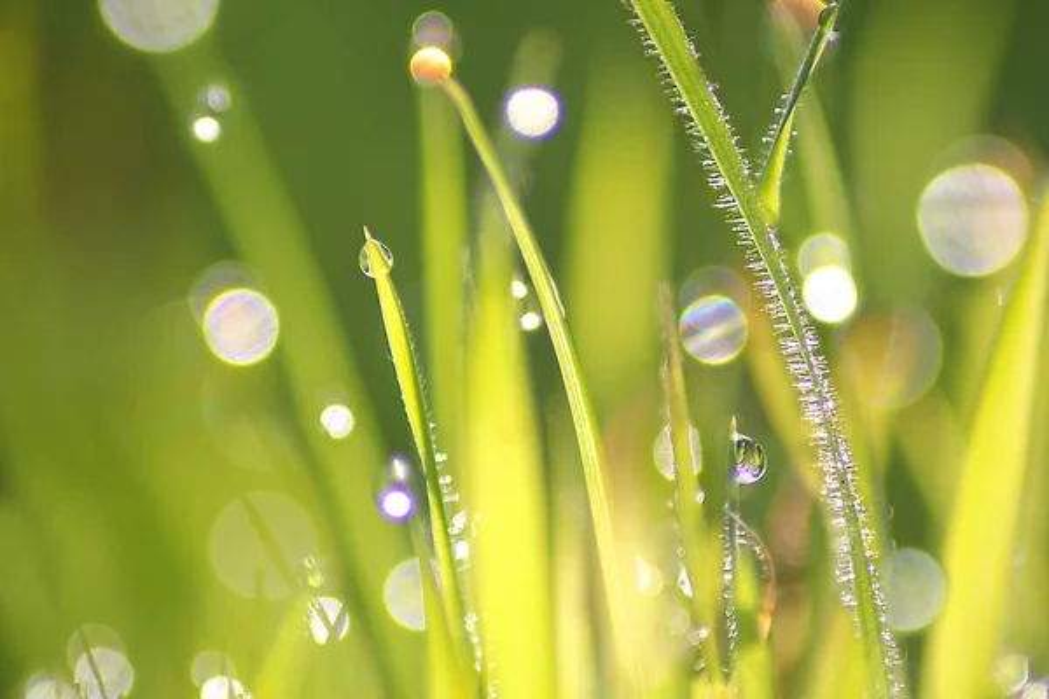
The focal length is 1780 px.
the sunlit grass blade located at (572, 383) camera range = 11 cm
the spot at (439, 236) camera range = 14 cm
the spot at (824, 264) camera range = 15 cm
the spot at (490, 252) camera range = 14 cm
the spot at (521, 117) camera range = 16 cm
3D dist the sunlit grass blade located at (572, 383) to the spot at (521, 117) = 5 cm
